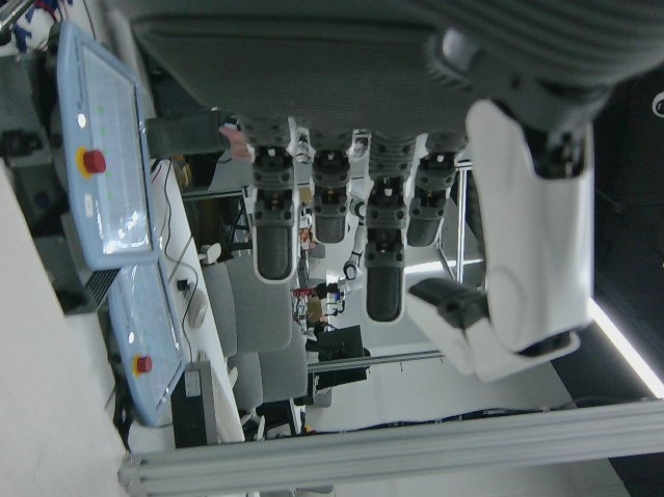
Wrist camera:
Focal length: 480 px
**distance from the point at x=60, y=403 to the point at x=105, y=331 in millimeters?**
The real-world distance between the point at x=60, y=403 and the point at x=105, y=331 is approximately 254mm.

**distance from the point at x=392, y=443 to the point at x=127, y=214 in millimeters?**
The real-world distance between the point at x=392, y=443 and the point at x=127, y=214 is approximately 469mm.

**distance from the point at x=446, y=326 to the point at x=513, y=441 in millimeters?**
The real-world distance between the point at x=446, y=326 and the point at x=513, y=441 is approximately 527mm.

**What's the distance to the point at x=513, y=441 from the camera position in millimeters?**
The range from the camera to the point at x=513, y=441 is 575mm.

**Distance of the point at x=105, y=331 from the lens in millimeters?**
The camera is separated from the point at x=105, y=331 by 744mm.

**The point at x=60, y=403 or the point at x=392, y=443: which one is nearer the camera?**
Between the point at x=60, y=403 and the point at x=392, y=443, the one closer to the camera is the point at x=60, y=403.

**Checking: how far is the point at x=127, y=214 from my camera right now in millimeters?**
From where the picture was taken, the point at x=127, y=214 is about 676mm away.

